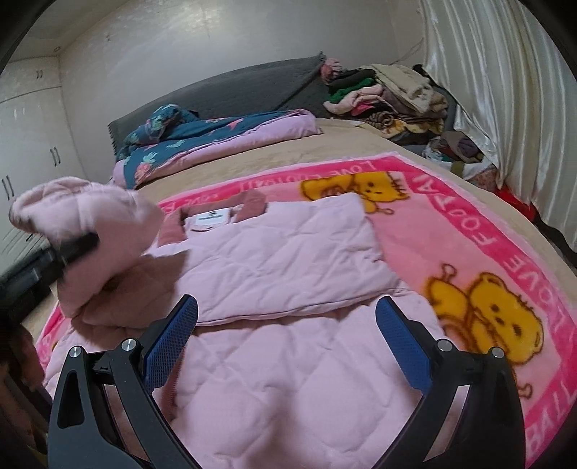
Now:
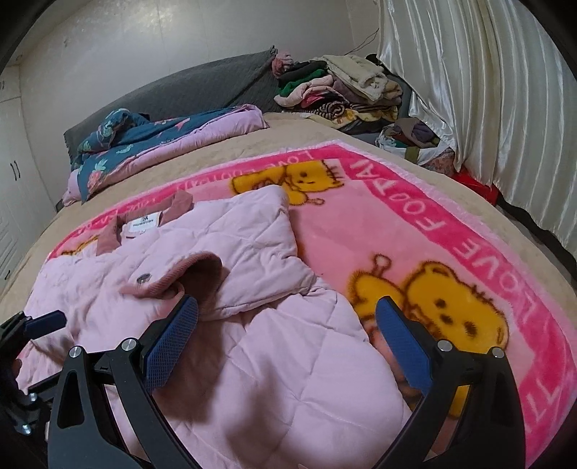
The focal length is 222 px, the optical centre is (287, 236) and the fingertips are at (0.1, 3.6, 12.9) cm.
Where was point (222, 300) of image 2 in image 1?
[322, 296]
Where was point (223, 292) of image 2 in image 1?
[323, 289]
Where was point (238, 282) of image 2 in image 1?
[338, 281]
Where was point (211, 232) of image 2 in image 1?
[304, 234]
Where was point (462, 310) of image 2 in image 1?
[511, 315]
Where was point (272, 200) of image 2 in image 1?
[356, 208]
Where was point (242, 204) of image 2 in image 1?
[328, 209]
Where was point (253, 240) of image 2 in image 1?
[347, 243]
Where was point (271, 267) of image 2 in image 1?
[365, 269]
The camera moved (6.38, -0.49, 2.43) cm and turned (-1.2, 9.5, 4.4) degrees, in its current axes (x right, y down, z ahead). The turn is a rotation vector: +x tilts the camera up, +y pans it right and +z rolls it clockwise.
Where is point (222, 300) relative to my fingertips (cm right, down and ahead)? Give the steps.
Match in image 1: (322, 296)
Lens distortion: too large to triangulate
Depth by eye ≈ 18.7 cm
Right of the camera ≈ -5.9 cm
Down from the camera ≈ 5.7 cm
Offset = (right, down, depth) - fingertips = (-5.9, 5.7, 18.7) - (0.1, 3.6, 12.9) = (-6.0, 2.1, 5.8) cm
Between the fingers? no
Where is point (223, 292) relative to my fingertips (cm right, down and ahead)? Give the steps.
Match in image 1: (323, 289)
Lens distortion: too large to triangulate
Depth by eye ≈ 19.1 cm
Right of the camera ≈ -5.8 cm
Down from the camera ≈ 5.1 cm
Offset = (right, down, depth) - fingertips = (-5.8, 5.1, 19.1) - (0.1, 3.6, 12.9) = (-5.9, 1.5, 6.2) cm
Between the fingers? no
